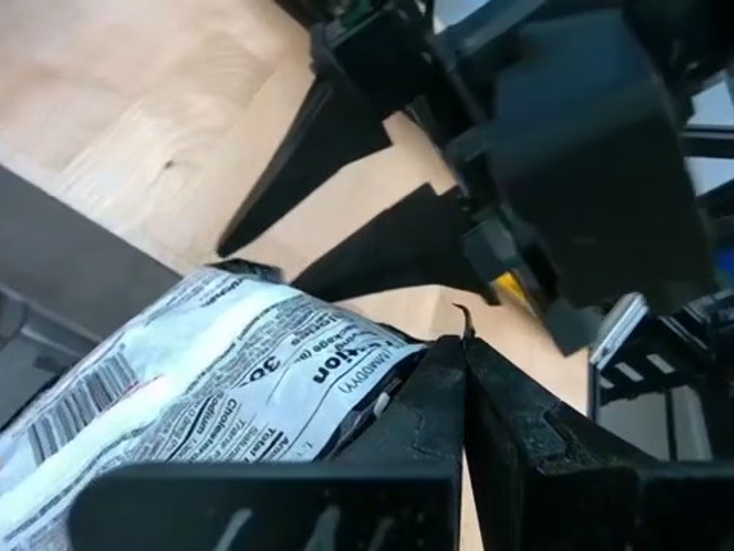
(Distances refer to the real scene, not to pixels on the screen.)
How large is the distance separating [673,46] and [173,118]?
273 mm

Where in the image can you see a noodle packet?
(217,397)

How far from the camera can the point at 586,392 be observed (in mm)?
436

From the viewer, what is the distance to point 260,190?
0.159 meters

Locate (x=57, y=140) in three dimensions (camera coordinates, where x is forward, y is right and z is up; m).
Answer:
(0.267, -0.156, 0.069)

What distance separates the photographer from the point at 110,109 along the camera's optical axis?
29.1cm

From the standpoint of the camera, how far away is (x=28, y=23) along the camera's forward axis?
0.285 m

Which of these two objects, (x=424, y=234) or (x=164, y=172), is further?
(x=164, y=172)

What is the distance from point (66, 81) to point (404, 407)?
0.295m

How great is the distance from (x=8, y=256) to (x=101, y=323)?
0.047m

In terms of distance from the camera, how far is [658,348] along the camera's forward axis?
22.53 inches

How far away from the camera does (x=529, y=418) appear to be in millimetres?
67

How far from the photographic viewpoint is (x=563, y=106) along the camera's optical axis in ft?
0.307

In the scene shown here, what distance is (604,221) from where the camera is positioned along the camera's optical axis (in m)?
0.099

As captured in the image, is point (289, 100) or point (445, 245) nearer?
point (445, 245)

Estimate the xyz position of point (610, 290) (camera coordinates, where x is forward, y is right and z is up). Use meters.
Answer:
(0.110, 0.057, -0.003)

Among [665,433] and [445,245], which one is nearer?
[445,245]

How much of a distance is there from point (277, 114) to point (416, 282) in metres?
0.234
